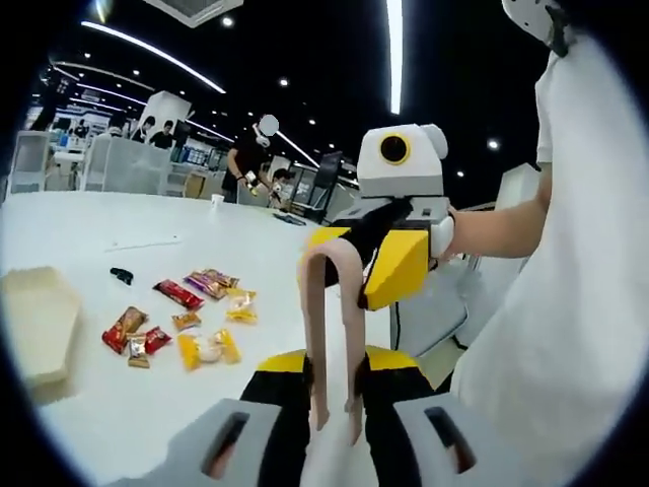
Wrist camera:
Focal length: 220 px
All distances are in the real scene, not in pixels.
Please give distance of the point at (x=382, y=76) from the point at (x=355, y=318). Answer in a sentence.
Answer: It's about 314.9 cm.
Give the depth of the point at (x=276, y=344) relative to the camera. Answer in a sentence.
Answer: The camera is 28.8 cm from the point at (x=276, y=344).
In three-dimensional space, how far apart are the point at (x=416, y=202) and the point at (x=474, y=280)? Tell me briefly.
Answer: Approximately 262.9 cm.
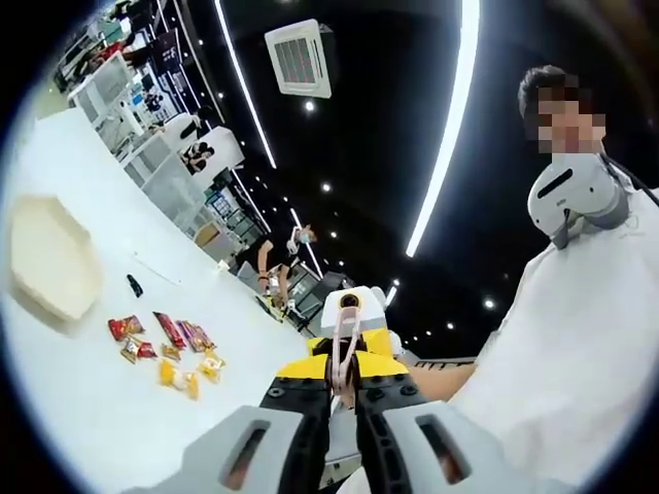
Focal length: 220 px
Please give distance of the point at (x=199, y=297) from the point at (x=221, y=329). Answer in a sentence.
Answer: It's about 13.7 cm.
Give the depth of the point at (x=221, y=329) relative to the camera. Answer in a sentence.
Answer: The camera is 57.0 cm from the point at (x=221, y=329).
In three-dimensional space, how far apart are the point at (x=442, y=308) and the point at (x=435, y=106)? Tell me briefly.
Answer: Approximately 351.8 cm.
